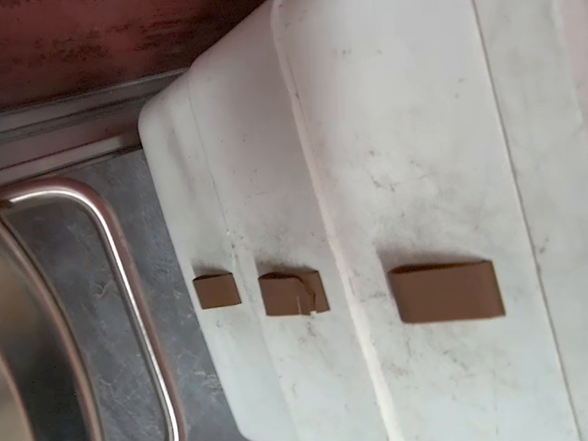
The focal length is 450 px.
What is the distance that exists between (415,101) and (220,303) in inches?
6.88

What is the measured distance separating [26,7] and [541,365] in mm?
248

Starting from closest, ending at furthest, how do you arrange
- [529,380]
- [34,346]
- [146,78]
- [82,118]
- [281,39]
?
[34,346] < [529,380] < [281,39] < [82,118] < [146,78]

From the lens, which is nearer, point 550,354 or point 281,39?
point 550,354

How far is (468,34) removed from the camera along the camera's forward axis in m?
0.164

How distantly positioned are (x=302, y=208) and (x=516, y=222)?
0.087 metres

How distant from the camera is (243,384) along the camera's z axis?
0.325 m

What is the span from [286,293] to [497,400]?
0.320 ft

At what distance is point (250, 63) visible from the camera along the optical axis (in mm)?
224

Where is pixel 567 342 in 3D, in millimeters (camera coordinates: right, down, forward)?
(86, 39, 176)

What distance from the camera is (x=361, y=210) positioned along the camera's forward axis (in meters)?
0.209

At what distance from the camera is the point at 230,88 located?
238 millimetres

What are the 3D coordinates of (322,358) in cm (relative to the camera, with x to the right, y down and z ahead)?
(1.3, 7.0, 25.2)

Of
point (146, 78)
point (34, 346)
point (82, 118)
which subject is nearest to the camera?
point (34, 346)

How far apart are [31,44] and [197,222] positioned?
0.463 ft

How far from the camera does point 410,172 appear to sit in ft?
0.622

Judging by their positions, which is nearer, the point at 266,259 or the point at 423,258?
the point at 423,258

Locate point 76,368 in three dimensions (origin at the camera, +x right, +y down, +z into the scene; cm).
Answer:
(-6.4, 4.1, 11.9)

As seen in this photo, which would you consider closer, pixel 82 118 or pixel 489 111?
pixel 489 111

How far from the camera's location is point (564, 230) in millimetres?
166

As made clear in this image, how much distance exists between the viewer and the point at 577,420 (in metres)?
0.183

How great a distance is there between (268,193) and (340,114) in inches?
2.25

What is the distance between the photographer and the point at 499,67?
163 millimetres
